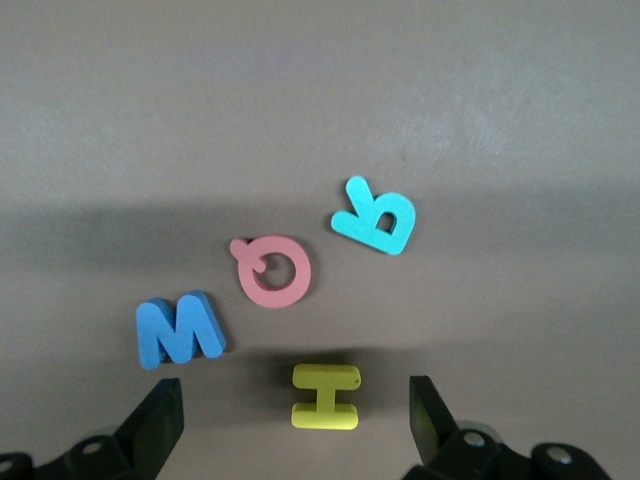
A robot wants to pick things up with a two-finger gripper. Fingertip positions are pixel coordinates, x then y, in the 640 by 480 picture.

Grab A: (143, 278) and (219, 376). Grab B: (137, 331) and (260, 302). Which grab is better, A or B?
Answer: A

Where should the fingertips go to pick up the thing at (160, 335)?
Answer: [[119, 337], [243, 313]]

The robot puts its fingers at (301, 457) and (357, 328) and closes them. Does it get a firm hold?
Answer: Yes

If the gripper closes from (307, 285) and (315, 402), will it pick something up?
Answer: No

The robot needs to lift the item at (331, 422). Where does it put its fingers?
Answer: [[270, 392], [380, 395]]

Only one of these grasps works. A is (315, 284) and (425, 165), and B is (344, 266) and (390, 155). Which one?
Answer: B

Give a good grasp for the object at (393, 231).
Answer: [[352, 263], [396, 166]]

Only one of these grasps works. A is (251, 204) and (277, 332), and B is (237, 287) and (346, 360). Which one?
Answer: A

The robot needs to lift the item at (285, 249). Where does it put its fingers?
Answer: [[209, 232], [326, 301]]

